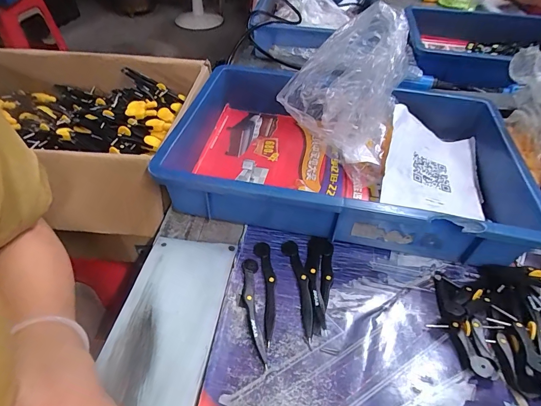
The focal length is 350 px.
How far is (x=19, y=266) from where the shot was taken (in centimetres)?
31.1

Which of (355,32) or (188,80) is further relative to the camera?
(188,80)

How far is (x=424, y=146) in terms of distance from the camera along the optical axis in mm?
516

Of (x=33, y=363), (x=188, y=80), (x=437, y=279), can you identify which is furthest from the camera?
(x=188, y=80)

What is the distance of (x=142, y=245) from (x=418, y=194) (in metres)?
0.414

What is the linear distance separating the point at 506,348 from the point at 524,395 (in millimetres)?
42

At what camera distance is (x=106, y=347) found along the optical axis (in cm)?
31.4

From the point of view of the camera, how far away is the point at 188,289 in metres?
0.354

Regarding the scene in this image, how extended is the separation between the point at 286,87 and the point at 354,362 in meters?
0.366

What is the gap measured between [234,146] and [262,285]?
245 mm

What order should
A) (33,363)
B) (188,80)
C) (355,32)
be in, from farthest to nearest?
(188,80) → (355,32) → (33,363)

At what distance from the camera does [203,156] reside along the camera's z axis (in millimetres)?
506

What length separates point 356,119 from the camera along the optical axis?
0.476 meters

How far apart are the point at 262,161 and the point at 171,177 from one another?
0.175 metres

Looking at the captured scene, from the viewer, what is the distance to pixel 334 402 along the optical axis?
0.298 m

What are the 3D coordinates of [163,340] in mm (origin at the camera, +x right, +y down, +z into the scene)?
(-99, 127, 319)

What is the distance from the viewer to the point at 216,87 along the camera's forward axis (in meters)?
0.561

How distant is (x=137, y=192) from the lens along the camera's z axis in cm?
43.3

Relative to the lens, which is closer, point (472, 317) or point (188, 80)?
point (472, 317)

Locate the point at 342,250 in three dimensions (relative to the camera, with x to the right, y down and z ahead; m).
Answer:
(0.085, 0.056, 0.409)

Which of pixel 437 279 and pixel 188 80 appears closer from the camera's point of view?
pixel 437 279

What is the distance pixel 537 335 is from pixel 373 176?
24.8 centimetres

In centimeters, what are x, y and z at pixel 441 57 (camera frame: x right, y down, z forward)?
(32.0, -27.4, 65.4)
